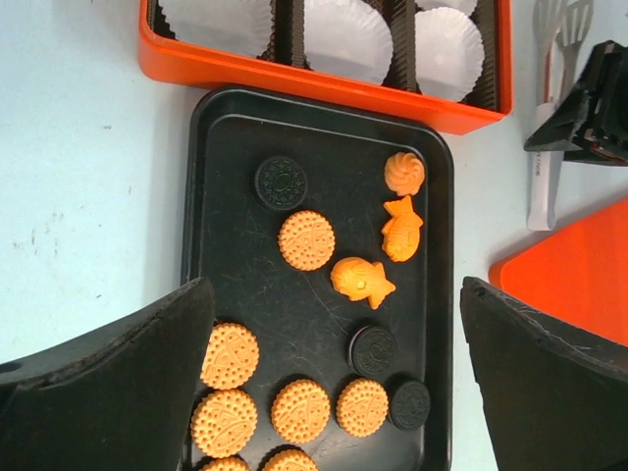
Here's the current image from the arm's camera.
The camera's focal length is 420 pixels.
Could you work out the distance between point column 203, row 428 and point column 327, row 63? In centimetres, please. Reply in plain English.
From point column 203, row 428 to point column 327, row 63 it is 30.9 centimetres.
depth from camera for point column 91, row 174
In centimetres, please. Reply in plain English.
The range from the camera to point column 91, row 174 is 30.0 centimetres.
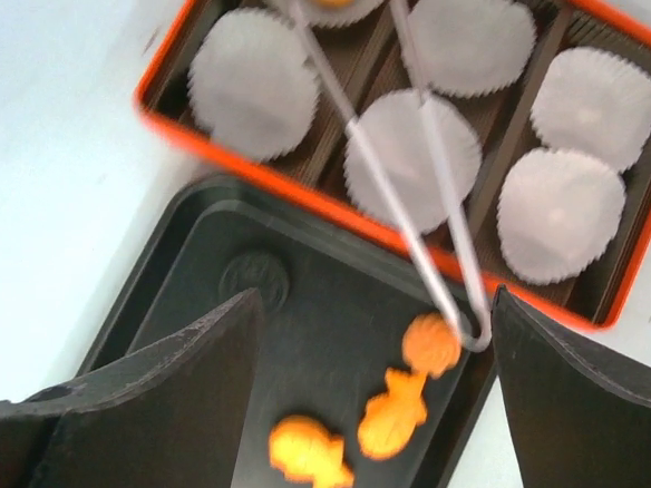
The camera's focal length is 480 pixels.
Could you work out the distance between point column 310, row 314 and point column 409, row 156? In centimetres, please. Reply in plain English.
From point column 310, row 314 to point column 409, row 156 it is 12.9 centimetres.
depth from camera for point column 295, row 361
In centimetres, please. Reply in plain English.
The range from the camera to point column 295, row 361 is 32.9 centimetres.
